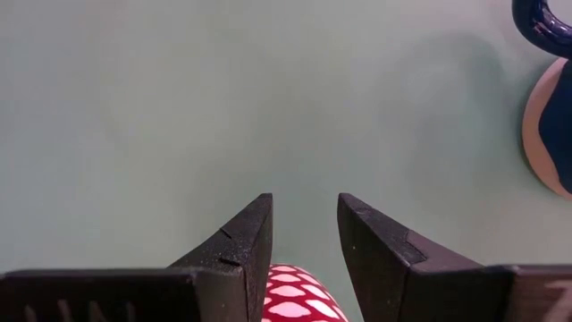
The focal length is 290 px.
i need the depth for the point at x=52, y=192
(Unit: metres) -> 0.187 metres, roughly.
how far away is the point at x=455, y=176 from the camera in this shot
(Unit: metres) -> It's 0.189 metres away.
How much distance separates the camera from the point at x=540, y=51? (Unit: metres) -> 0.185 metres or so.
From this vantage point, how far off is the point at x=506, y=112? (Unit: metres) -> That's 0.187 metres.
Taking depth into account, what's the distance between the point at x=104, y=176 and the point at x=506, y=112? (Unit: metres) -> About 0.264 metres.
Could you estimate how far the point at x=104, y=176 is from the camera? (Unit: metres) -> 0.187 metres, roughly.
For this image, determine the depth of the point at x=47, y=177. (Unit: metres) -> I'd estimate 0.186 metres.
